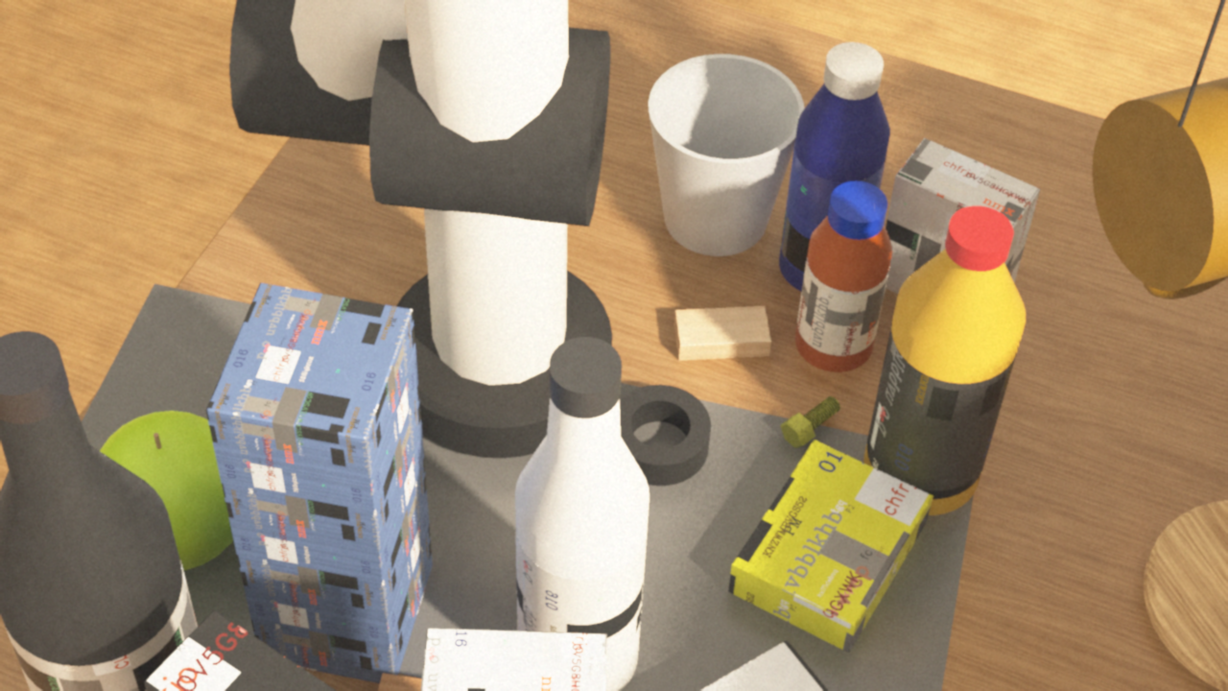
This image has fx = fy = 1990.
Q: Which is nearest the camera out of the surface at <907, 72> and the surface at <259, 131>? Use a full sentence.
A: Between the surface at <259, 131> and the surface at <907, 72>, the nearer to the camera turns out to be the surface at <259, 131>.
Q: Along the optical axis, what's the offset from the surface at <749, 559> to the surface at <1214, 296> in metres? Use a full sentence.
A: The camera's distance to the surface at <1214, 296> is greater than its distance to the surface at <749, 559> by 0.157 m.
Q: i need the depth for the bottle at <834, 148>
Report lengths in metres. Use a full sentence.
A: The bottle at <834, 148> is at a depth of 1.063 m.
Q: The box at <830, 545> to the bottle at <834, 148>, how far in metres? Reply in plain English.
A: Straight-line distance, the box at <830, 545> to the bottle at <834, 148>: 0.214 m.
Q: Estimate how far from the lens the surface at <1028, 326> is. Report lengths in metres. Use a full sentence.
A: Along the camera's viewing axis, the surface at <1028, 326> is 1.142 m out.
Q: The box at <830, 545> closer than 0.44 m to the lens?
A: No
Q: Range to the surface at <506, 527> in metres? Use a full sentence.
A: The camera sees the surface at <506, 527> at a depth of 1.044 m.
